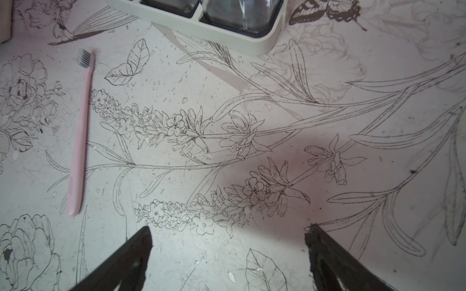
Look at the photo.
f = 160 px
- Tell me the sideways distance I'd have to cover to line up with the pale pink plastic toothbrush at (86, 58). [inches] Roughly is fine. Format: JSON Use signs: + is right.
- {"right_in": -7}
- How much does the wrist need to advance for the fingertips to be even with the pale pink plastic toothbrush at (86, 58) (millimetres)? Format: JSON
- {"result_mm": 156}
